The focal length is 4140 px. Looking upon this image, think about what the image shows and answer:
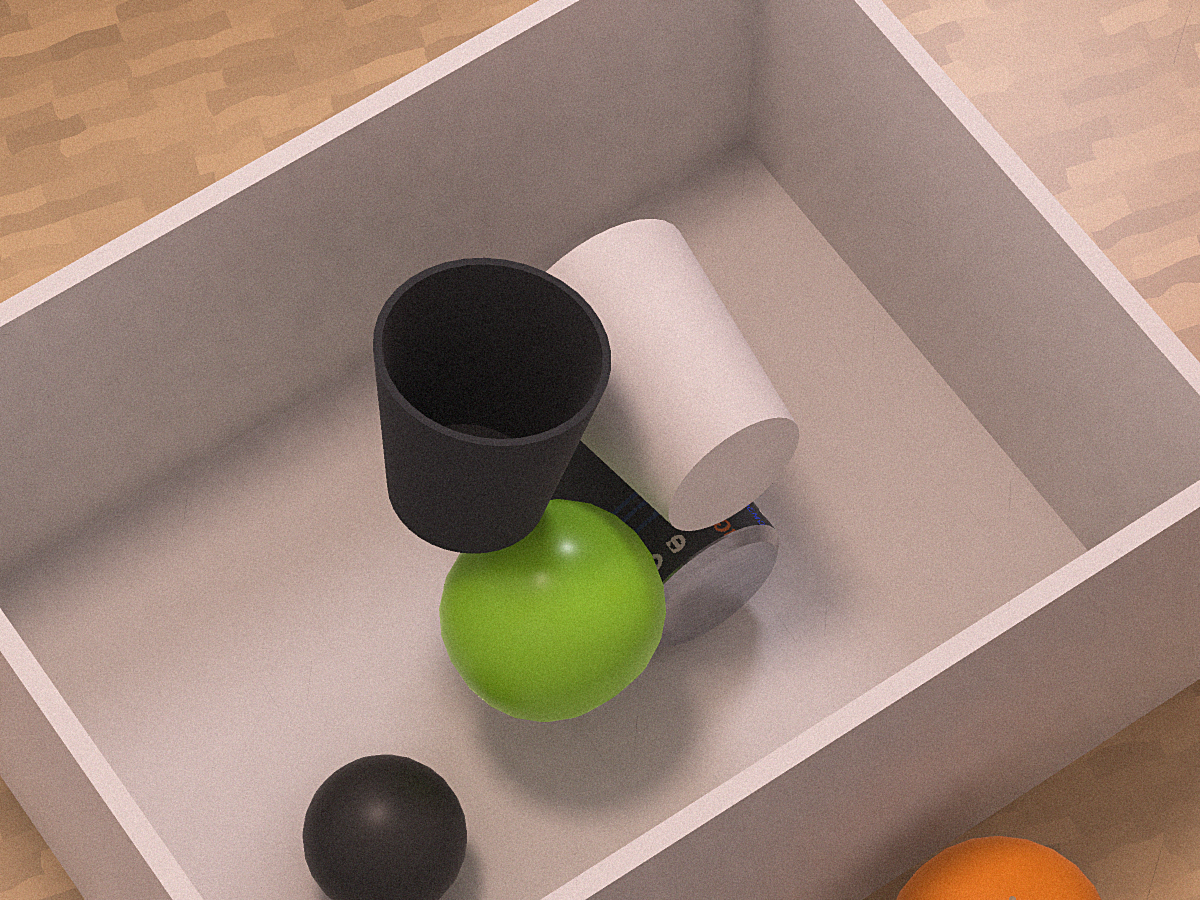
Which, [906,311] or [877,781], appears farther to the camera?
[906,311]

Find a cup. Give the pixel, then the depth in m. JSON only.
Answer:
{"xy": [483, 383], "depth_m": 1.476}

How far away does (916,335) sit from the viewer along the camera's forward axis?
1.63 m

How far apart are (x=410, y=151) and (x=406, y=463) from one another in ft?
0.49

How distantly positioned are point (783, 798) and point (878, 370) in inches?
11.50

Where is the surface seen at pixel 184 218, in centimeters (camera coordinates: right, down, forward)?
(-14.7, -8.2, 146.2)

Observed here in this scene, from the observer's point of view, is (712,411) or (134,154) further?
(134,154)

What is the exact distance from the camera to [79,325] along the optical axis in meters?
1.47

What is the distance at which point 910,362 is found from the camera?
5.347 ft

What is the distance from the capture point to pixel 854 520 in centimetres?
159.5

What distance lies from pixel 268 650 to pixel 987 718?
287 mm

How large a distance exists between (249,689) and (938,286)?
0.996ft

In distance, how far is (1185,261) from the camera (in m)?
1.66

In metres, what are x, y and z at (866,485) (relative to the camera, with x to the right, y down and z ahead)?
(0.103, 0.014, 1.603)

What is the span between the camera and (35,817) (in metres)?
1.52

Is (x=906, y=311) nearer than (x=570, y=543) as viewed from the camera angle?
No

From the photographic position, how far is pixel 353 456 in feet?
5.27

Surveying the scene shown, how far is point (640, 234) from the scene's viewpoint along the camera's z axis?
149.0 centimetres
